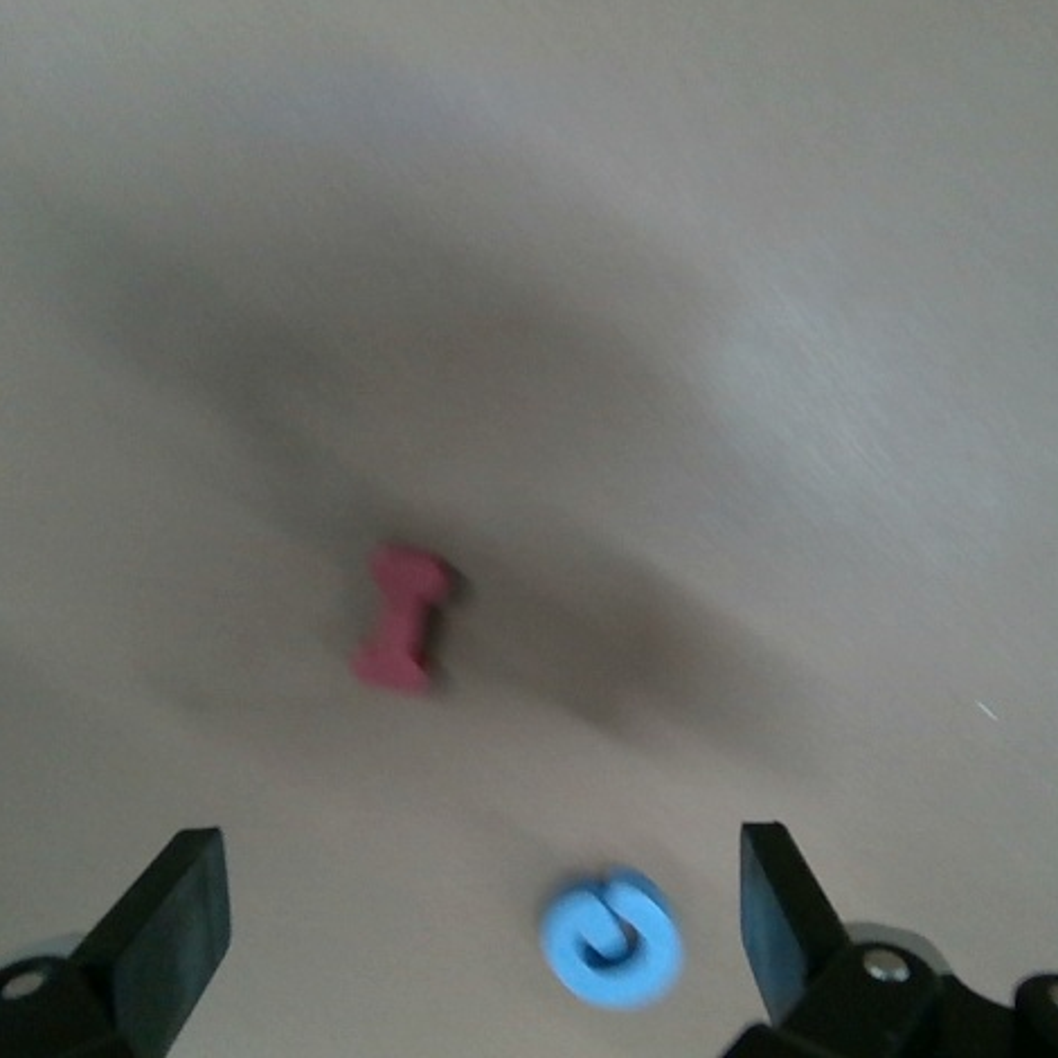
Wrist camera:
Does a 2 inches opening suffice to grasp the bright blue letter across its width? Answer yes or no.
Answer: Yes
